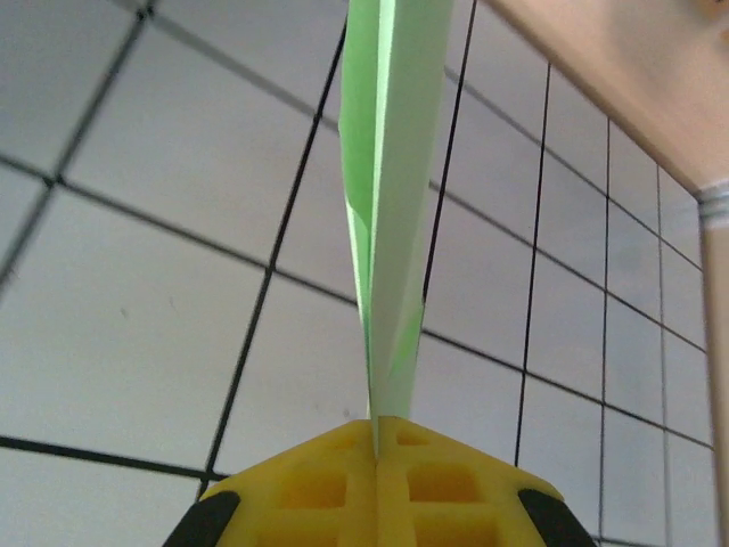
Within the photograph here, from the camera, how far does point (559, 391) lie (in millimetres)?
340

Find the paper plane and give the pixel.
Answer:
[387,170]

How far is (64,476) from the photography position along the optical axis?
0.555 feet

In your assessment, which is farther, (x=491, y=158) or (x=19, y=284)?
(x=491, y=158)

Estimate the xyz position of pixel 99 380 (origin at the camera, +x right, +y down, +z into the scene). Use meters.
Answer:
(-0.108, 0.041, 0.182)

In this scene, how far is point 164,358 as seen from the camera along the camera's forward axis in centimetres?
19.6

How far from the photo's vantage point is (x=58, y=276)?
181mm

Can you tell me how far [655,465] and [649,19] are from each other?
1.304 feet

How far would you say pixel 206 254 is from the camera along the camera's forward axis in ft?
0.706

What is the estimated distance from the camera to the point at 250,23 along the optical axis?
0.831ft

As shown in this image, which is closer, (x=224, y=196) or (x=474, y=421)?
(x=224, y=196)

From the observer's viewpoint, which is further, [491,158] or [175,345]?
[491,158]

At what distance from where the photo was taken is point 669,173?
0.535 meters

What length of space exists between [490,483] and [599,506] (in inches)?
13.91

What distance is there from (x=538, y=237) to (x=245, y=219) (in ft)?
0.791

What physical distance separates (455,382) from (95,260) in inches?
8.25

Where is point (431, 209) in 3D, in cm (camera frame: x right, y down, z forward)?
(4.5, -4.6, 30.2)

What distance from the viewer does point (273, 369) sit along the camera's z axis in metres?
0.222
